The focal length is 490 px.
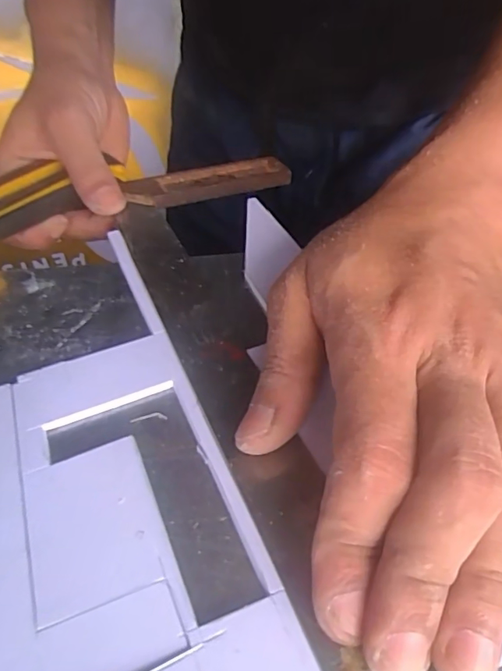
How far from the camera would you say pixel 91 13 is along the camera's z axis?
1.054ft

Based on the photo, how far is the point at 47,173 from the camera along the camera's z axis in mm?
280

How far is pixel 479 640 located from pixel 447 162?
159 millimetres

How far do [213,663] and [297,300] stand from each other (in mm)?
109

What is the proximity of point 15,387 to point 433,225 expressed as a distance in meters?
0.163

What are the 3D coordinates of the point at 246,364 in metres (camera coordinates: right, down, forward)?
(-0.002, 0.011, 0.189)

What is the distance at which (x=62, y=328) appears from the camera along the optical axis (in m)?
0.210

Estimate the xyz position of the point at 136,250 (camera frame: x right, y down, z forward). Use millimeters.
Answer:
(-57, -41, 243)

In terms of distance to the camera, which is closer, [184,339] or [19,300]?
[184,339]

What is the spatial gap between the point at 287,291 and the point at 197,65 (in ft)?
1.460

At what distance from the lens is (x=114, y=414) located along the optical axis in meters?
0.178

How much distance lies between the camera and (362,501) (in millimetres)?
119

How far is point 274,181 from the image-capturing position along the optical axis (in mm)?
305

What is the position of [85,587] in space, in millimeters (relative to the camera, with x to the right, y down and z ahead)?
(-45, 69, 131)

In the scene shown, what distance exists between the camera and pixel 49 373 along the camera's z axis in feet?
0.615

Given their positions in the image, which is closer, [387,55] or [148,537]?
[148,537]

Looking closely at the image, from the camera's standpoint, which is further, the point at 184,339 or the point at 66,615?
the point at 184,339

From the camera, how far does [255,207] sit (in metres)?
0.271

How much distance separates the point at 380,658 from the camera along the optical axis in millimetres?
111

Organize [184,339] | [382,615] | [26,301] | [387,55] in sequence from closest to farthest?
[382,615], [184,339], [26,301], [387,55]

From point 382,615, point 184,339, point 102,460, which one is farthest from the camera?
point 184,339

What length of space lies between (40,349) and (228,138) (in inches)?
15.55

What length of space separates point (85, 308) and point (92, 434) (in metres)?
0.069
